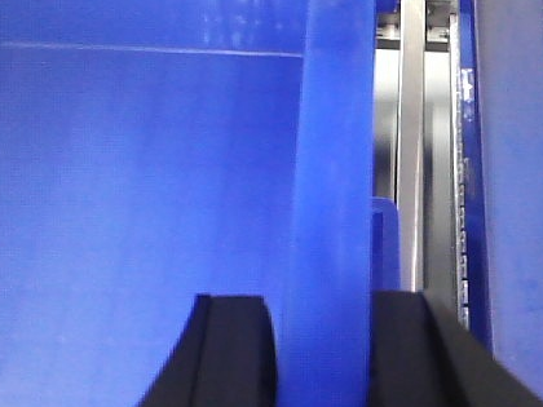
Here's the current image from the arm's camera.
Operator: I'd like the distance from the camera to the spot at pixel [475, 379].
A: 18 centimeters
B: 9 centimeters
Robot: B
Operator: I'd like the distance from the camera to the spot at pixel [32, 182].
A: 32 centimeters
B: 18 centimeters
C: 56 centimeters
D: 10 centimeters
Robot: A
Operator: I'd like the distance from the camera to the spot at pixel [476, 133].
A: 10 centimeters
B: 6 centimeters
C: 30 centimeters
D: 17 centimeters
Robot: C
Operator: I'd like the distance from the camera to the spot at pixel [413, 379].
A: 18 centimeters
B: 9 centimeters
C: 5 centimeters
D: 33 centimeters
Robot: B
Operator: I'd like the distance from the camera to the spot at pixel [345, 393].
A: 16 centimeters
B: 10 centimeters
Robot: B
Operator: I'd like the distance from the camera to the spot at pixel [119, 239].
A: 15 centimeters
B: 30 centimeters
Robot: B
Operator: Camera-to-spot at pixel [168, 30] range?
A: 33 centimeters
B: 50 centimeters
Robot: A
